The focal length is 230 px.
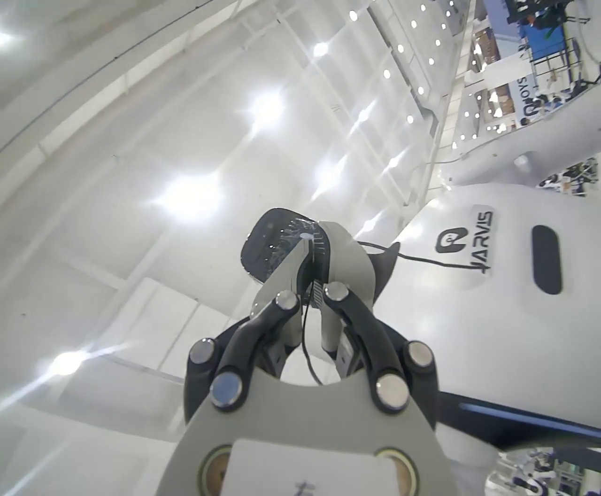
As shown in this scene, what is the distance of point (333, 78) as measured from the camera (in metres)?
4.464

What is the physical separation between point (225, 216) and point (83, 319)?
2.474 m

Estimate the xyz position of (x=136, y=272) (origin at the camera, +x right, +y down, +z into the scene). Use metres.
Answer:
(-2.586, 0.538, 3.206)

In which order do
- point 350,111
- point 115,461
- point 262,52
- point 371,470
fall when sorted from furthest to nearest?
point 350,111 → point 262,52 → point 115,461 → point 371,470

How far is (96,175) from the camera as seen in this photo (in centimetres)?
294.5

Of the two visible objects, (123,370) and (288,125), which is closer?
(123,370)

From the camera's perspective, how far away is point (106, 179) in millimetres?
3026

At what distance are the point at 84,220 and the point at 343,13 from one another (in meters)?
6.047

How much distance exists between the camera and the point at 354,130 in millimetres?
4744

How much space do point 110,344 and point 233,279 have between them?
1.990m

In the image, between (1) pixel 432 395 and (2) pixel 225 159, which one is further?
(2) pixel 225 159

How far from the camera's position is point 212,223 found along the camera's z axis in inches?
149.66

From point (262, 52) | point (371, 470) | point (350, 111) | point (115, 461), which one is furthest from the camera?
point (350, 111)

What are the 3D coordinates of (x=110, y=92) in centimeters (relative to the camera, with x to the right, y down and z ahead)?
(-279.6, -200.7, 285.2)

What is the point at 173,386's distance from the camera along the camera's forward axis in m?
3.282

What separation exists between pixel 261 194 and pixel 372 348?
414.4 cm

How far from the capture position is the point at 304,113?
4211 millimetres

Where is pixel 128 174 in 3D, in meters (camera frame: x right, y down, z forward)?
(-2.696, -0.914, 3.172)

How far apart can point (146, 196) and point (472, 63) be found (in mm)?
8194

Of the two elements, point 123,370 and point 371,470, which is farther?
point 123,370

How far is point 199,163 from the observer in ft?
11.827

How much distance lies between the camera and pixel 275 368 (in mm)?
83

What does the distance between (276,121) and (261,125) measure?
0.289 meters
